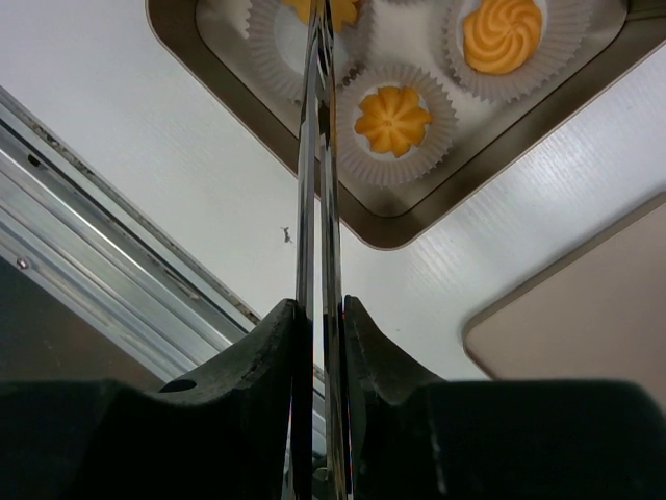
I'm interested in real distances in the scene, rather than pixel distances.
The vector from pixel column 502, row 460 to pixel column 252, row 349 has a length of 2.9 in.
Between pixel column 129, row 97 and pixel column 379, row 352, the one that lies farther from the camera is pixel column 129, row 97.
Looking through the camera, pixel column 162, row 55 is about 10.2 in away.
Weighing pixel column 502, row 460 against pixel column 252, row 349 for camera distance, the nearer is pixel column 502, row 460.
Out of pixel column 454, row 221 and pixel column 116, row 249, closest to the camera is pixel column 454, row 221.
